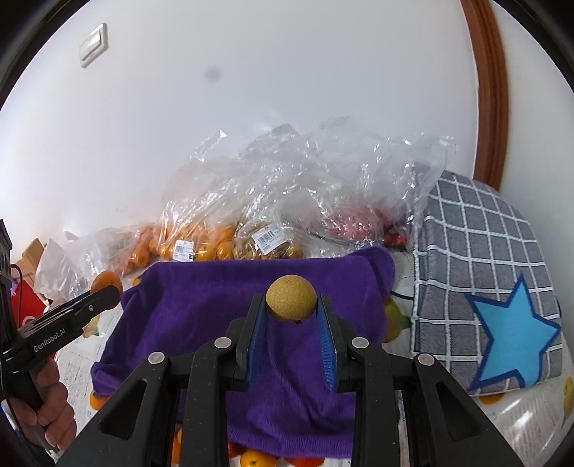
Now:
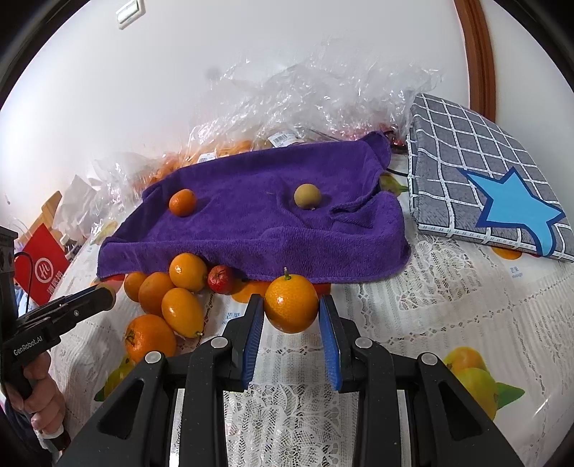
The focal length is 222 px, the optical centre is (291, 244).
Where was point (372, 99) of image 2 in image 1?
[379, 197]
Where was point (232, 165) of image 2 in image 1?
[213, 273]
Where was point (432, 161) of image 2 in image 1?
[440, 291]
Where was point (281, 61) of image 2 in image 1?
[266, 123]
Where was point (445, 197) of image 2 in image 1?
[446, 354]
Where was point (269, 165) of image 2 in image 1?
[255, 279]
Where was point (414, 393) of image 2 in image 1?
on the gripper
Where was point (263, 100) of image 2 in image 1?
[245, 178]
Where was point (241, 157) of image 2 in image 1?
[222, 264]
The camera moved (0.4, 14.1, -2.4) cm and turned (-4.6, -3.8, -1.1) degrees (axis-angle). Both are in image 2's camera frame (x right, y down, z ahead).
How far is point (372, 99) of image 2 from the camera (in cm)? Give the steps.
In image 1: (379, 197)
Lens distortion: too large to triangulate
Depth ≈ 26.2 cm
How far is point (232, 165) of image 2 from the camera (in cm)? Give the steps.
In image 1: (213, 273)
Lens distortion: too large to triangulate
Depth ≈ 33.2 cm
